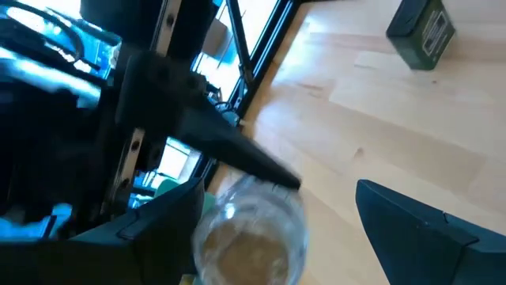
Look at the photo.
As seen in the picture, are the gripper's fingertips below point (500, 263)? No
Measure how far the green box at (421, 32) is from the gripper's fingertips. About 27.6 cm
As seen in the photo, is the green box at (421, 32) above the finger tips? Yes
